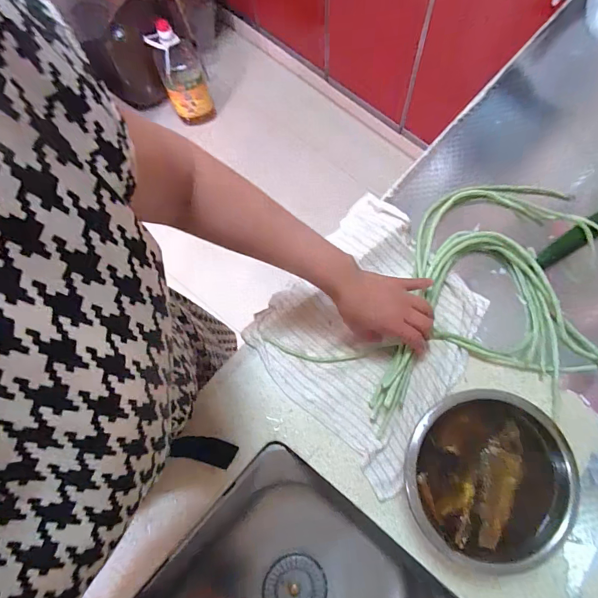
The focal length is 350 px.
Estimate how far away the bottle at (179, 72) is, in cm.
130.6
